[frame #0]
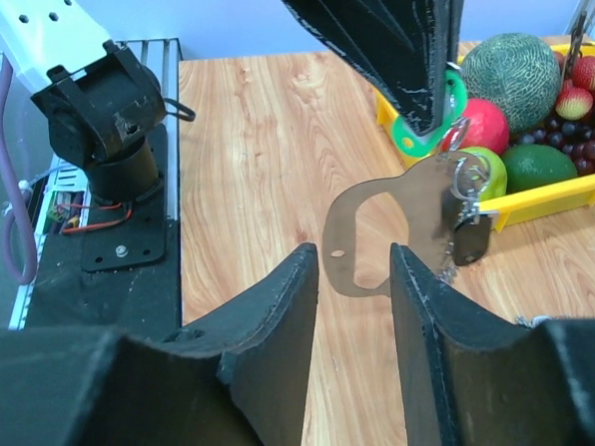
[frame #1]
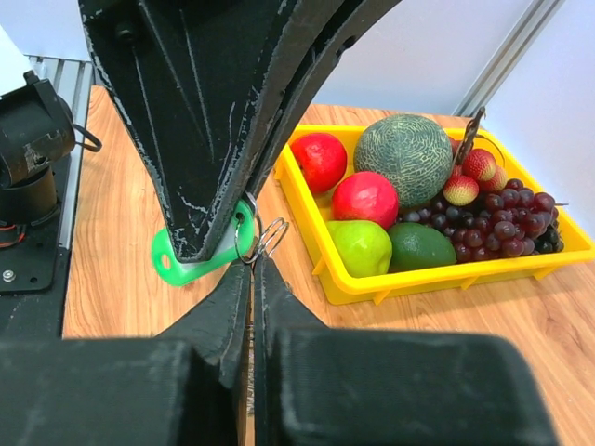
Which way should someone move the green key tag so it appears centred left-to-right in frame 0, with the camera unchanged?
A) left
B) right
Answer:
A)
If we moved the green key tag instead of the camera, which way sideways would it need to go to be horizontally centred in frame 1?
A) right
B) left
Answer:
A)
